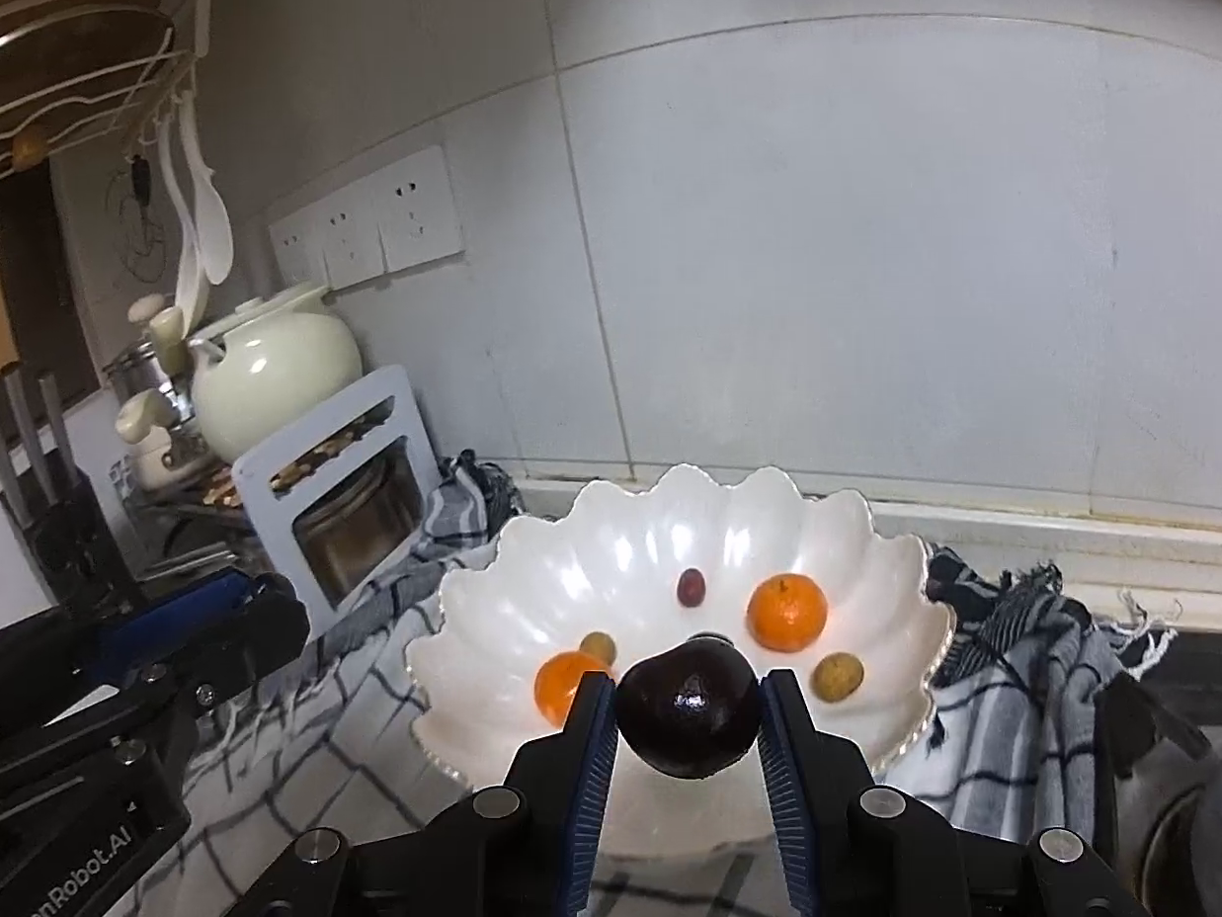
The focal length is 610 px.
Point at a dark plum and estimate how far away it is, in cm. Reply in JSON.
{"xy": [691, 711], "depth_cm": 10.8}
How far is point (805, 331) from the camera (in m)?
0.36
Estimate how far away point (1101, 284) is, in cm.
27.3
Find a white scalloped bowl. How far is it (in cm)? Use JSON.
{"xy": [501, 596], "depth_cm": 36.8}
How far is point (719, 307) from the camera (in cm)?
37.5
